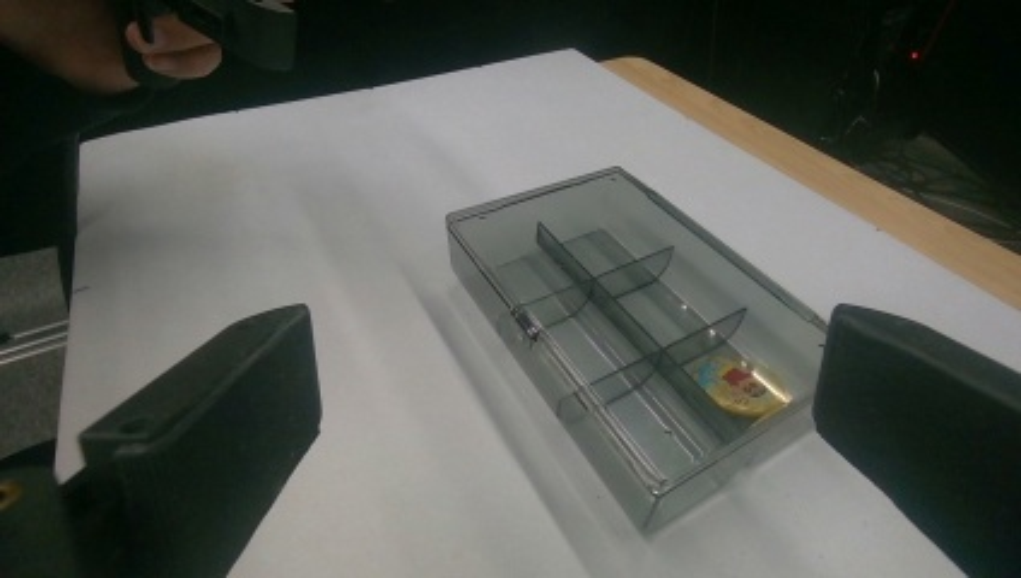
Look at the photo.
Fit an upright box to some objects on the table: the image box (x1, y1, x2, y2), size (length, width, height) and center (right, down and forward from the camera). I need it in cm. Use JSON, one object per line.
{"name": "transparent gray plastic box", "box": [448, 169, 826, 532], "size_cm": [18.6, 13.0, 4.8], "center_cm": [6.0, 1.5, 27.5]}

